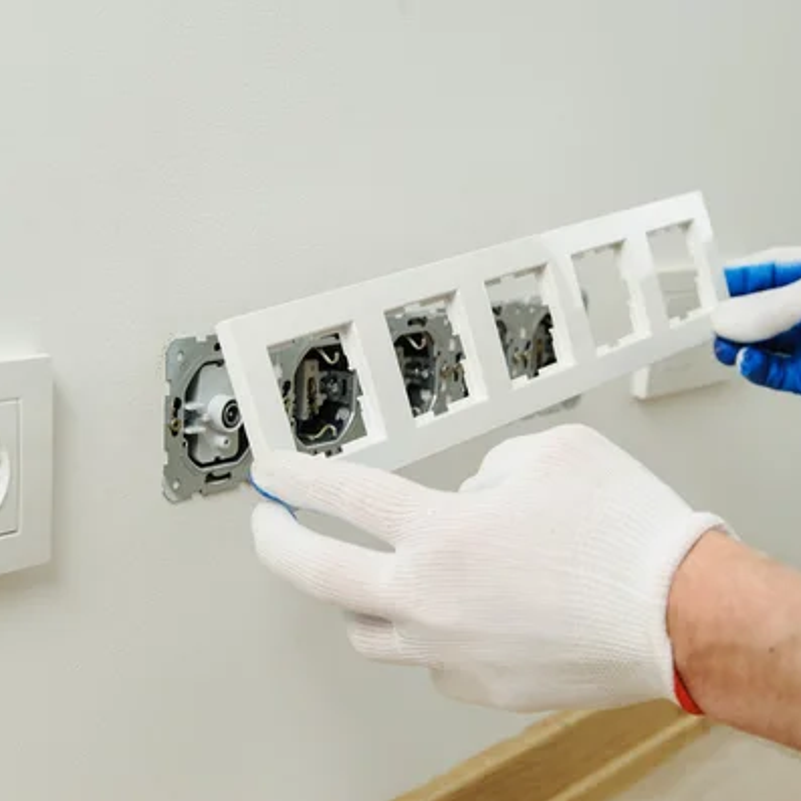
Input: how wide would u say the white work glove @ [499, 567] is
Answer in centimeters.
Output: 9.7
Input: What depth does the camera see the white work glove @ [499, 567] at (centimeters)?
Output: 55.7
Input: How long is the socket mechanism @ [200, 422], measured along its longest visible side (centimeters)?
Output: 6.5
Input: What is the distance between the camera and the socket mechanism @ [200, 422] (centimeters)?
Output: 64.3
